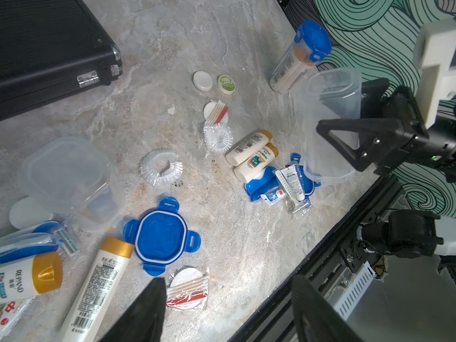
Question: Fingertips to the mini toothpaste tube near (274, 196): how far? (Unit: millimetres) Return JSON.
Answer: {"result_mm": 354}

